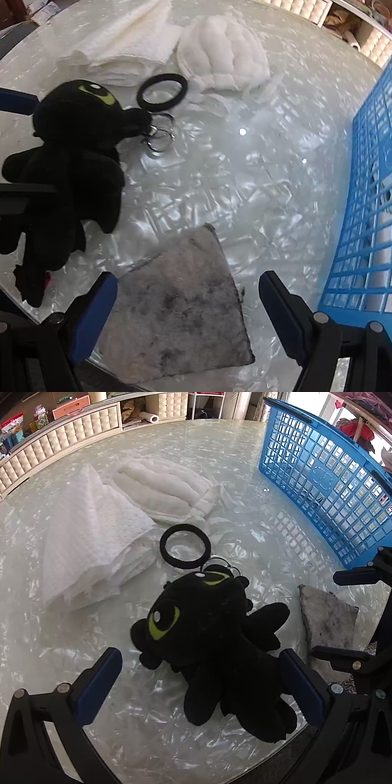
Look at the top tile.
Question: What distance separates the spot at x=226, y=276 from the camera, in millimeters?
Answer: 114

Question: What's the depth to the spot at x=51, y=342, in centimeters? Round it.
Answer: 5

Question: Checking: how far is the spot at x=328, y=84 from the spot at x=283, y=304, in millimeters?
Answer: 250

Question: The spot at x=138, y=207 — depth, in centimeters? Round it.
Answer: 14

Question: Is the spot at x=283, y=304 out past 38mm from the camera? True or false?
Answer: True

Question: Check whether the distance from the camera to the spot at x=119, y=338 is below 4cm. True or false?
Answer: False

